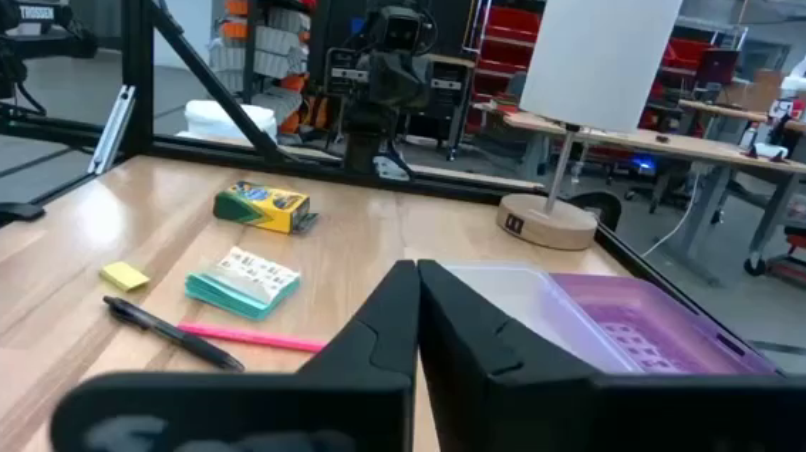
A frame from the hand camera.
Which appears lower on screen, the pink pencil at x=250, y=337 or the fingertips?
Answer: the pink pencil at x=250, y=337
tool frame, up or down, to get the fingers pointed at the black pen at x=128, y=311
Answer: down
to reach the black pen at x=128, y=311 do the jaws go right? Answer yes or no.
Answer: no
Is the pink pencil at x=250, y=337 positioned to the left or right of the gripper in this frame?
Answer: left
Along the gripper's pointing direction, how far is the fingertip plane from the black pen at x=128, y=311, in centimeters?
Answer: 20.5
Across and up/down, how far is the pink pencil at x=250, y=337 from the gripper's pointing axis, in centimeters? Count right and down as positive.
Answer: -10.4, 17.2
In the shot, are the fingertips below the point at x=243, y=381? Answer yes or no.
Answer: no
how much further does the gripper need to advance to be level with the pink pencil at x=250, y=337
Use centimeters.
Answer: 20.3
